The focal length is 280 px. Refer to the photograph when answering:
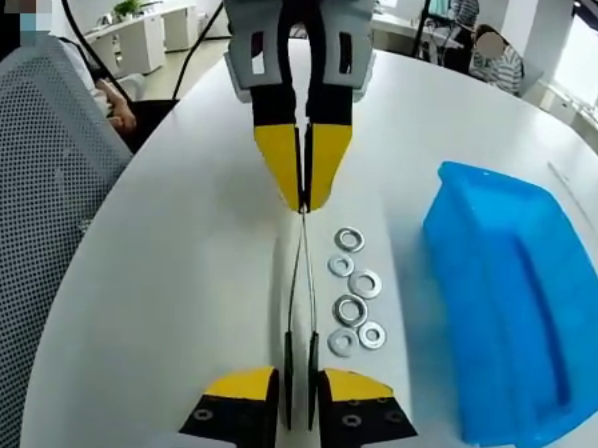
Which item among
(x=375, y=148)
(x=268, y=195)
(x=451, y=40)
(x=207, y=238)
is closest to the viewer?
(x=207, y=238)

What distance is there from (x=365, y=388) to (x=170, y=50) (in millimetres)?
4412

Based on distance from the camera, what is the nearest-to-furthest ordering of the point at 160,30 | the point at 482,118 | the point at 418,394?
the point at 418,394 < the point at 482,118 < the point at 160,30

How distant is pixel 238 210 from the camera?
0.191 metres

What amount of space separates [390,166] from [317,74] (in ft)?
0.439

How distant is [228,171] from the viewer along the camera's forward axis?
21.9 cm

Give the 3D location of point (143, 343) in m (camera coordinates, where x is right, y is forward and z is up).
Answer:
(-0.082, 0.122, -0.061)

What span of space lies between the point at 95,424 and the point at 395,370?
160 mm

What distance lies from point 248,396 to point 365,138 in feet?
0.844

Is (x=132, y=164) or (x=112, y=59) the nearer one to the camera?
(x=132, y=164)

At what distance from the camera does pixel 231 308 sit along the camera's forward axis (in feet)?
0.466

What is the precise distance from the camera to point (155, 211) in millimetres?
185

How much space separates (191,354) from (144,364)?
0.088ft

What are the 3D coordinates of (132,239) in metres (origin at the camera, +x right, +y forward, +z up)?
(-0.112, 0.167, -0.009)

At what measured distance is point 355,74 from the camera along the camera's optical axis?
0.132 metres

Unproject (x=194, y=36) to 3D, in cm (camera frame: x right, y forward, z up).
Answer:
(-151.0, 324.9, 275.7)

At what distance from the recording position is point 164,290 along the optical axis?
145 millimetres

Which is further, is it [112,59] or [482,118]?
[112,59]

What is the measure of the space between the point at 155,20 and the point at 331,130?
11.732 feet

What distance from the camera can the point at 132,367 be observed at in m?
0.112

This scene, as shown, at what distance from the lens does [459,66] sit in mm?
1806

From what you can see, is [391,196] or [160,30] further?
[160,30]

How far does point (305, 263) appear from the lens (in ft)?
0.543
